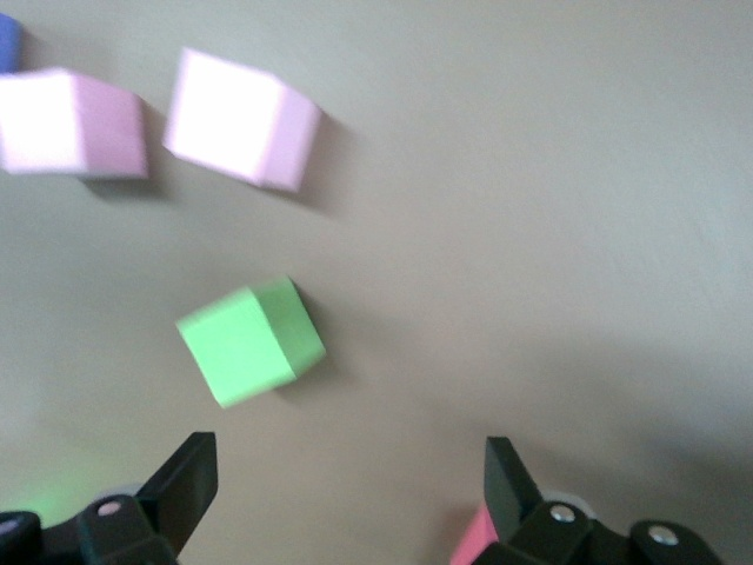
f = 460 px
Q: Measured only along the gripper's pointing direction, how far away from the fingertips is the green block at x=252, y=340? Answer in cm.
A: 12 cm
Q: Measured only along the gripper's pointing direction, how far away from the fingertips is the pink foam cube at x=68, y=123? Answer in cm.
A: 14 cm
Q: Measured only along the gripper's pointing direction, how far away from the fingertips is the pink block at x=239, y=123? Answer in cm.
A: 11 cm
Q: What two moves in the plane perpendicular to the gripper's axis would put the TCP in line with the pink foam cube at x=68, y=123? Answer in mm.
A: 187 mm left; 155 mm up
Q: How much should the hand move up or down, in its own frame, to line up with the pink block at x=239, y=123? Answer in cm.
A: 15 cm up
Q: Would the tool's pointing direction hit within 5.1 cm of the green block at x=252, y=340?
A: no
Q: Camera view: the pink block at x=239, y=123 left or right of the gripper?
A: left
